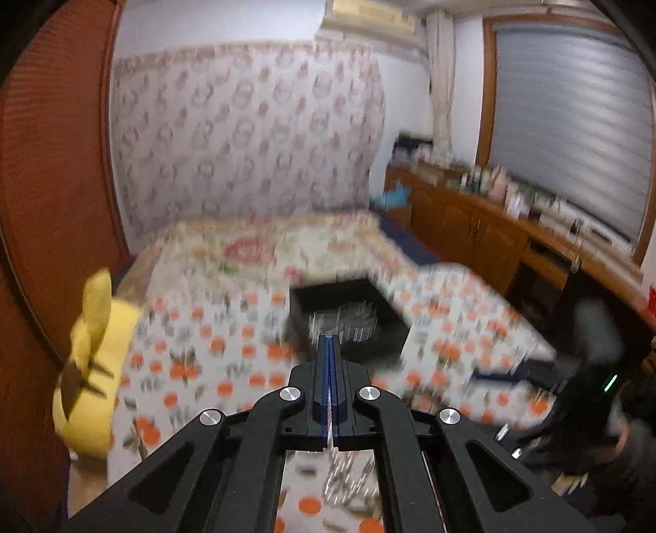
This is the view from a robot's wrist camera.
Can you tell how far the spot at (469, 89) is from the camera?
154.6 cm
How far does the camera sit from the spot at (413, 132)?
214.6 cm
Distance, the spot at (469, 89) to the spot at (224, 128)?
205.5 cm
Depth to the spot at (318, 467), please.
19.4 cm
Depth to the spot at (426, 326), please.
38.3 cm
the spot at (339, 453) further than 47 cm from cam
no
